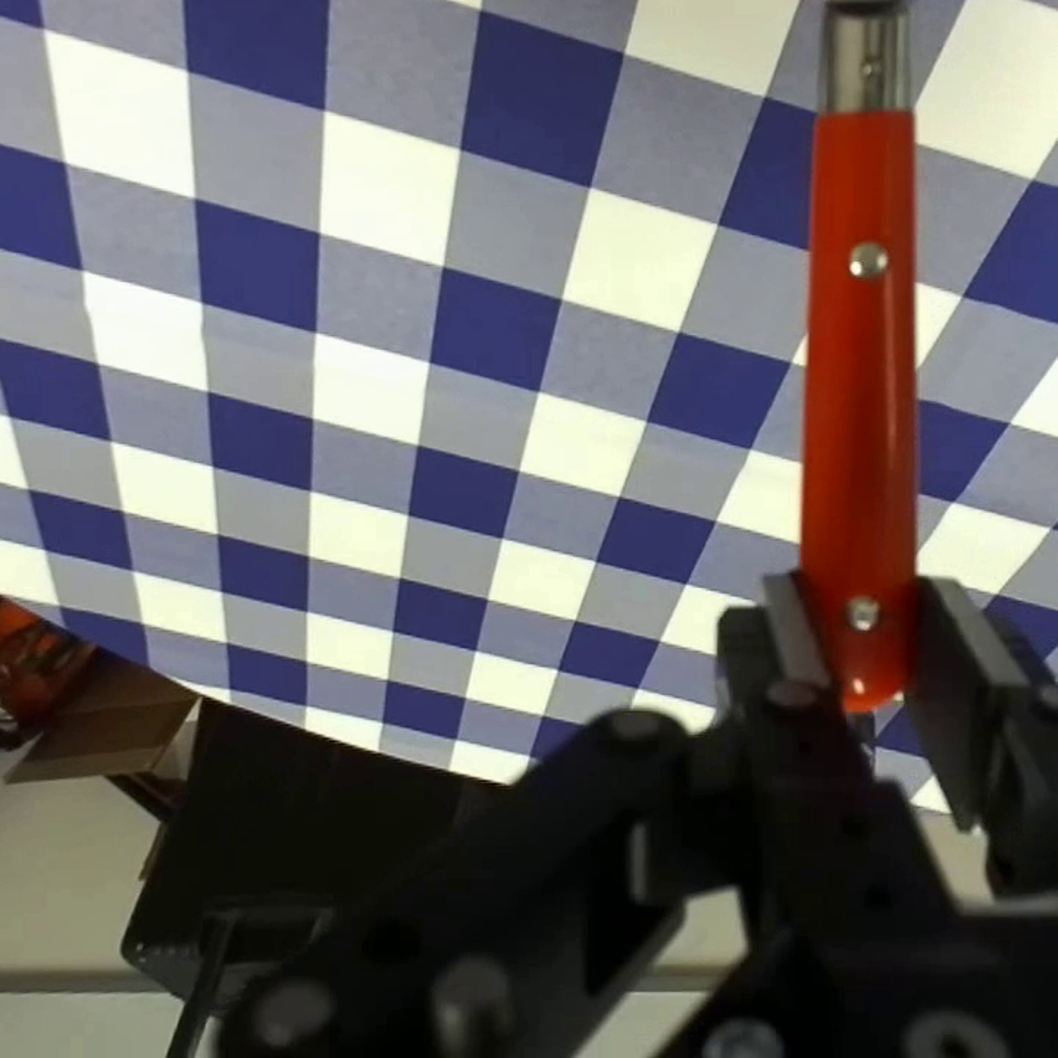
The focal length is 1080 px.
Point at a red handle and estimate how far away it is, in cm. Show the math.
Location: (857, 428)
Edges: (805, 410), (914, 410)
Apparent size = 914 - 805 = 109 px
Physical size ≈ 1.6 cm
Distance = focal length × physical size / apparent size = 1080 × 1.6 / 109 = 15.9 cm
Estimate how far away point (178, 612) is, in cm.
52.7
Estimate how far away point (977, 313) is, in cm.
34.9
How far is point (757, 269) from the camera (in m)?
0.344
